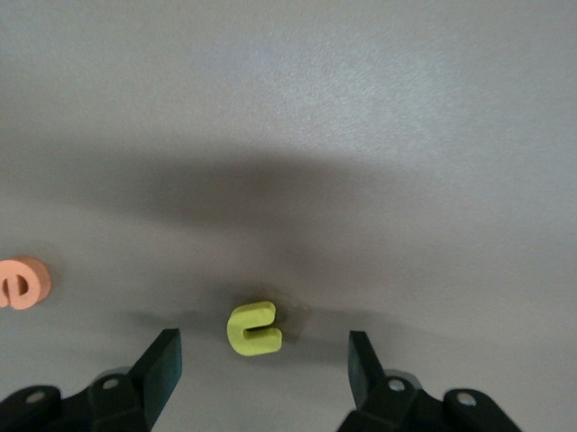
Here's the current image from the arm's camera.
Q1. At what distance from the camera does the point at [165, 211] appear, in millimetres? Format: JSON
A1. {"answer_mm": 162}

Q2. Depth estimate for the point at [198, 292], please. In millimetres, please. Format: JSON
A2. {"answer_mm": 169}

Q3. Depth estimate for the point at [544, 347], please. In millimetres, please. Format: JSON
A3. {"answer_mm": 170}

Q4. What depth does the camera see the point at [294, 347] at, in millimetres? Format: JSON
A4. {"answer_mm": 174}

Q5. Need depth of the point at [311, 66] from the camera. In millimetres, please. Format: JSON
A5. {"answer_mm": 148}

